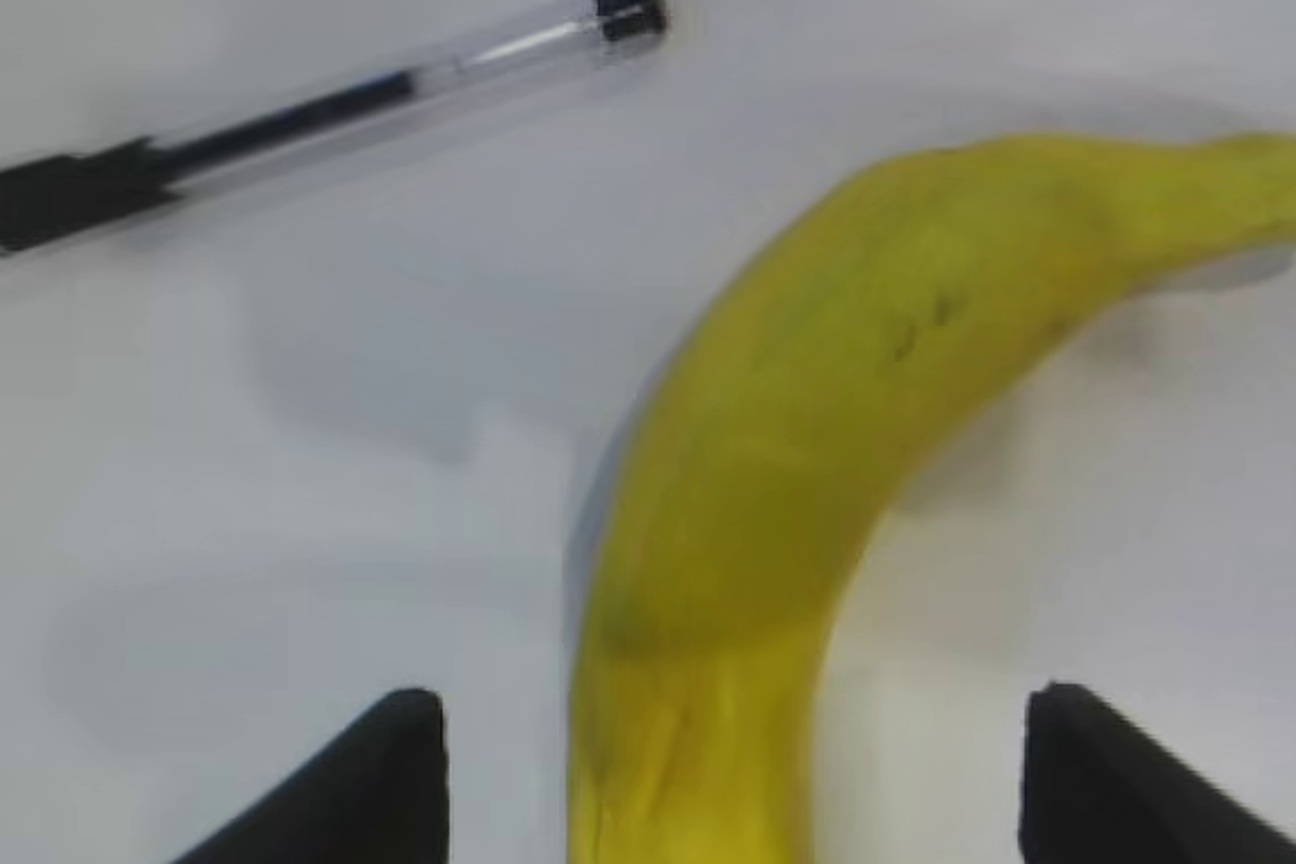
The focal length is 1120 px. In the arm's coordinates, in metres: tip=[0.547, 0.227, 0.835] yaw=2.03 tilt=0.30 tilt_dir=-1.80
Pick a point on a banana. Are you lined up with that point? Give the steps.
Banana: at (776, 511)
Spot straight below the gripper: (768, 694)
Gap right in the image ≈ 0.000 m
Gap up in the image ≈ 0.023 m
Image right, in the arm's axes = (cos(yaw), sin(yaw)) = (cos(2.03), sin(2.03)) = (-0.443, 0.896)
Image up, in the arm's axes = (-sin(yaw), cos(yaw)) = (-0.896, -0.443)
Move = gap right · image right + gap up · image up = 0.000 · (-0.443, 0.896) + 0.023 · (-0.896, -0.443) = (-0.021, -0.010) m
New position = tip + move = (0.547, 0.227) + (-0.021, -0.010) = (0.526, 0.217) m
Distance to move = √((-0.021)² + (-0.010)²) = 0.023 m
Lined up (within 0.02 m)? 0.023 ≥ 0.02, so no
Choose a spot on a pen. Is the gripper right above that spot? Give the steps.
Pen: at (320, 108)
Spot straight below the gripper: (768, 694)
Gap right in the image ≈ -0.077 m
Gap up in the image ≈ 0.076 m
Image right, in the arm's axes = (cos(yaw), sin(yaw)) = (cos(2.03), sin(2.03)) = (-0.443, 0.896)
Image up, in the arm's axes = (-sin(yaw), cos(yaw)) = (-0.896, -0.443)
Move = gap right · image right + gap up · image up = -0.077 · (-0.443, 0.896) + 0.076 · (-0.896, -0.443) = (-0.034, -0.103) m
New position = tip + move = (0.547, 0.227) + (-0.034, -0.103) = (0.513, 0.124) m
Distance to move = √((-0.034)² + (-0.103)²) = 0.108 m
Lined up (within 0.02 m)? 0.108 ≥ 0.02, so no
